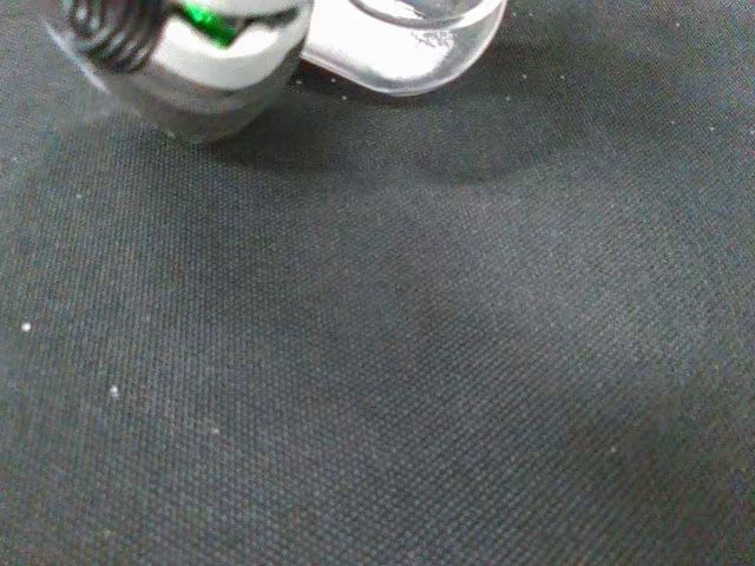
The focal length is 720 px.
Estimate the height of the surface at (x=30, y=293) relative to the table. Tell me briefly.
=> It's 0.0 in up.
